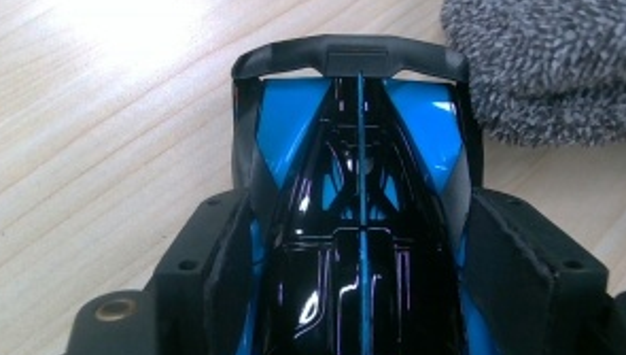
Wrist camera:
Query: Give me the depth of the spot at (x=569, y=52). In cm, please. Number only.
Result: 11.4
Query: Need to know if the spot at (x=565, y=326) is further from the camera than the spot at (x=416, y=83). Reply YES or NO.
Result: NO
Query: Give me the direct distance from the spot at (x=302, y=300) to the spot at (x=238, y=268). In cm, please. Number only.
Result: 1.4
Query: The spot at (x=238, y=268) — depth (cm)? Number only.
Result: 8.2
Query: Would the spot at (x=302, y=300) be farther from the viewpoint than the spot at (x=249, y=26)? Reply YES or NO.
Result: NO
